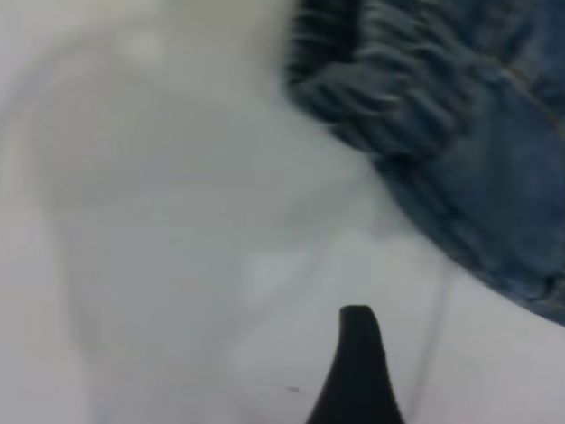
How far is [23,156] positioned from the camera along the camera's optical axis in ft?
0.828

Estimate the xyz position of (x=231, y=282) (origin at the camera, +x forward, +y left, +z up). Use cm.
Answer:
(27.8, 2.6, -3.6)

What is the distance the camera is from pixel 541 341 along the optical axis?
0.325m

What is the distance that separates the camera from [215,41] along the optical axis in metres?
0.253

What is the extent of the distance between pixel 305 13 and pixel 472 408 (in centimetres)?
24.3

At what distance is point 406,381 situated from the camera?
0.313 m

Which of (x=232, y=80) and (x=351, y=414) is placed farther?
(x=232, y=80)

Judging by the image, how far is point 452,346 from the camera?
314 millimetres

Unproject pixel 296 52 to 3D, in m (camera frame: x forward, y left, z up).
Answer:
(0.257, -0.006, 0.074)

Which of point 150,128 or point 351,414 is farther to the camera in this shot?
point 150,128

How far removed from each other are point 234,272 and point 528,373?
7.49 inches

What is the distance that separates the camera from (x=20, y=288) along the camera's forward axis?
0.865ft

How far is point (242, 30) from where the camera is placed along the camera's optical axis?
253 millimetres

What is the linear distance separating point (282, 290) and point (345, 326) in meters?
0.168

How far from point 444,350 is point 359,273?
0.073 metres

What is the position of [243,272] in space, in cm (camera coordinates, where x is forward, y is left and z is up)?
(27.7, 2.0, -3.1)

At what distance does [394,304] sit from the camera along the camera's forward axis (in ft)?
0.982

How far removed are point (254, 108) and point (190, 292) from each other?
0.096m

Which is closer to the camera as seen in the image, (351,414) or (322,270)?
(351,414)

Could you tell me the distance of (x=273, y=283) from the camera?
28.1cm
